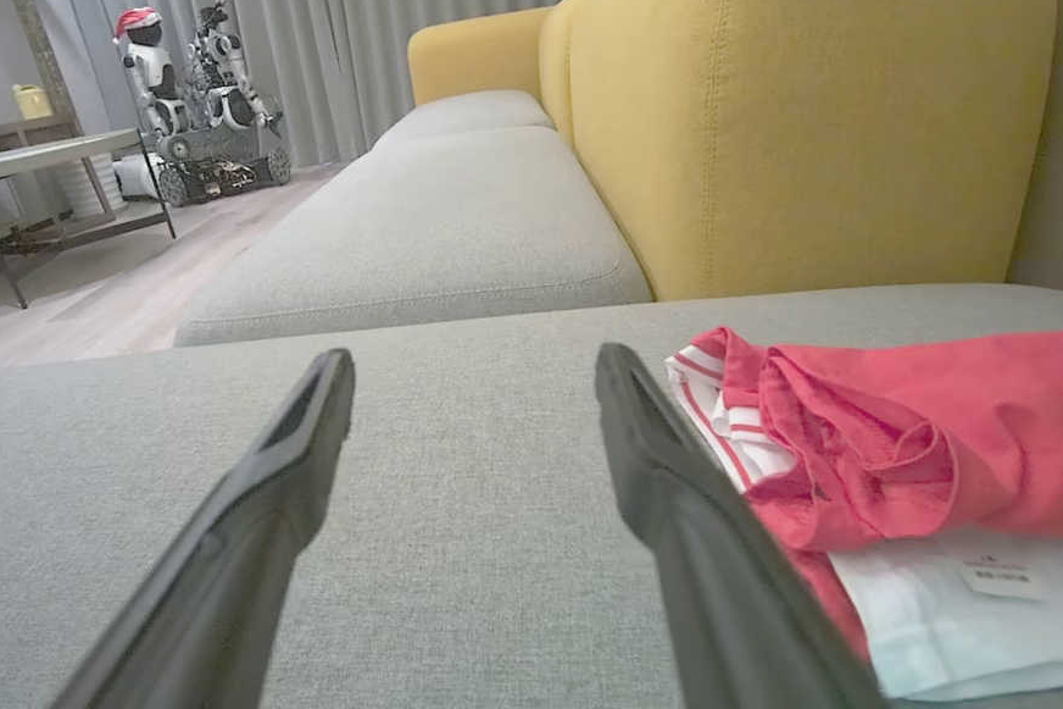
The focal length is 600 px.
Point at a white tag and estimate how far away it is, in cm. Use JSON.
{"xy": [999, 576], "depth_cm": 19.2}
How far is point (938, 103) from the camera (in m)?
0.475
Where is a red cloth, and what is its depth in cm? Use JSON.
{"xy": [1016, 432], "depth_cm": 19.9}
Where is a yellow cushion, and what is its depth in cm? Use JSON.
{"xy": [810, 57], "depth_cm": 47.2}
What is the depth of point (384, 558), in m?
0.250
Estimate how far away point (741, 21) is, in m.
0.480
